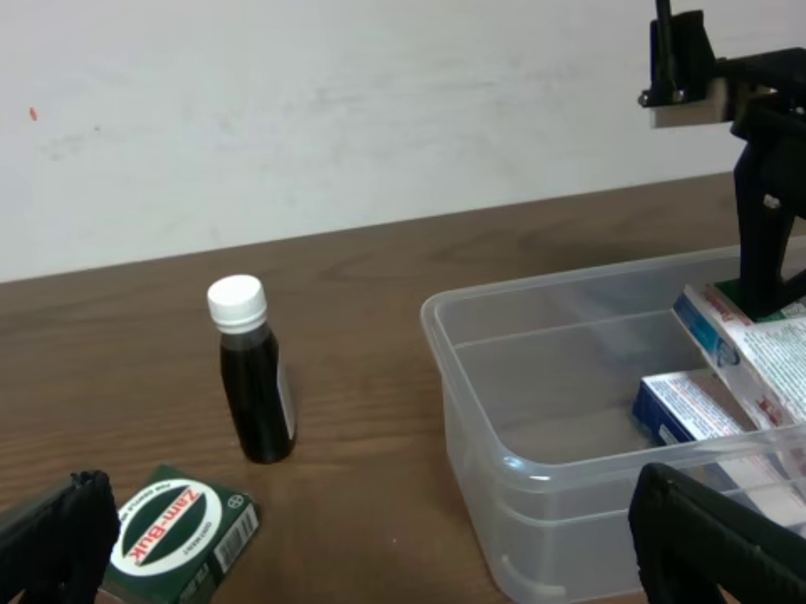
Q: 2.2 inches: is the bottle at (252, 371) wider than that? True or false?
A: False.
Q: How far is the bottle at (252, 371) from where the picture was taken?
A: Approximately 11.7 inches.
